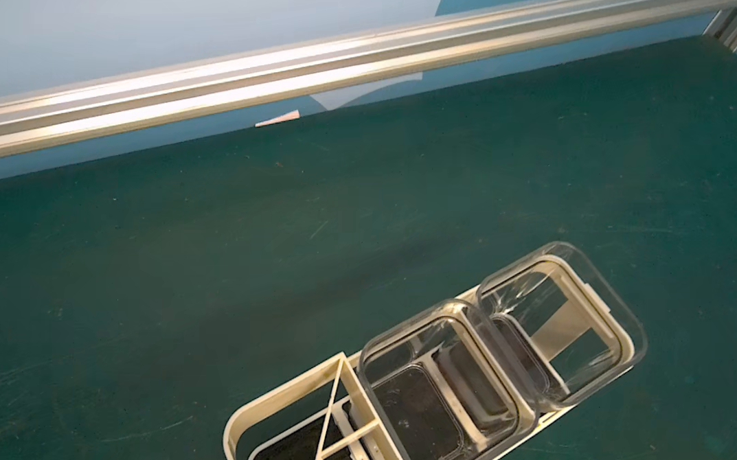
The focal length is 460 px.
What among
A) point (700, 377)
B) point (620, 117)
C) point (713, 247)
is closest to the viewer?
point (700, 377)

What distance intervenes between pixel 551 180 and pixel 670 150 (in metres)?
0.137

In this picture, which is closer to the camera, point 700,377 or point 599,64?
point 700,377

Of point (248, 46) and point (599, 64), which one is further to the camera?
point (599, 64)

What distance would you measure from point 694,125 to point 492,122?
0.214 metres

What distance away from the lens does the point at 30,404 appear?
0.976 ft

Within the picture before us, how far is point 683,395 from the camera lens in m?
0.362

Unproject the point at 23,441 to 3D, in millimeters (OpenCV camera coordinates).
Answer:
(-236, 134, 285)

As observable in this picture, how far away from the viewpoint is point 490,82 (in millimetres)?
524

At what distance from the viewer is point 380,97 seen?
490mm

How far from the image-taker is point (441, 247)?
1.332 ft

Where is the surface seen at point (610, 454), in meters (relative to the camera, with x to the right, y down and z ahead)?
(0.168, 0.149, 0.331)

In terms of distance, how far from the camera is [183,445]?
0.297m

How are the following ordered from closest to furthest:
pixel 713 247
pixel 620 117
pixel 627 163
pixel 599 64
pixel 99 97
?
pixel 99 97 → pixel 713 247 → pixel 627 163 → pixel 620 117 → pixel 599 64

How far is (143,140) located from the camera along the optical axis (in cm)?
42.0

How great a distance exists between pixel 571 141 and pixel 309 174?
0.266 metres

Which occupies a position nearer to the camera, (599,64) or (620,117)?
(620,117)

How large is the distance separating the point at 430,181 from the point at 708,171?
10.94 inches

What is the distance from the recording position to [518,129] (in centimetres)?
49.0

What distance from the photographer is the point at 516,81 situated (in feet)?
1.733

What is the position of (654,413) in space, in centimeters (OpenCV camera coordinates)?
(20.8, 12.8, 35.1)

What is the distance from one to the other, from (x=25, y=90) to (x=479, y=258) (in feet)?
1.314

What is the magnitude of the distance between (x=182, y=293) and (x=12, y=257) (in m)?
0.146
